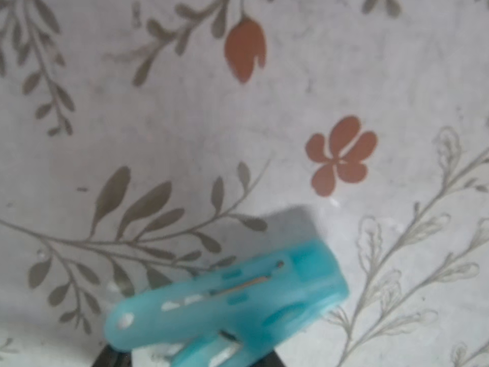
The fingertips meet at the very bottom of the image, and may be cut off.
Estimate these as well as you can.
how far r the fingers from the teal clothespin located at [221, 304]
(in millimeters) 22 millimeters
